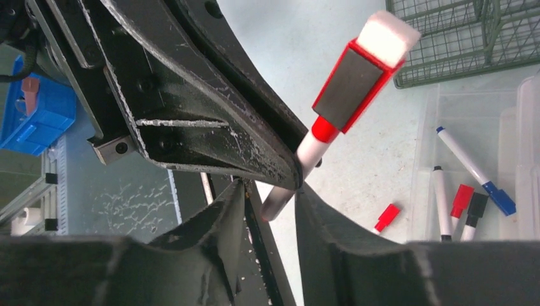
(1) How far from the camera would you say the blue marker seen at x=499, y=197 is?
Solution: Around 25.5 centimeters.
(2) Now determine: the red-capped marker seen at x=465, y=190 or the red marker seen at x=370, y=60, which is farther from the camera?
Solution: The red-capped marker.
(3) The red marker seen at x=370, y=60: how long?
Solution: Around 5.2 centimeters.
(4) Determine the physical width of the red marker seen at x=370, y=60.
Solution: Around 1.3 centimeters.
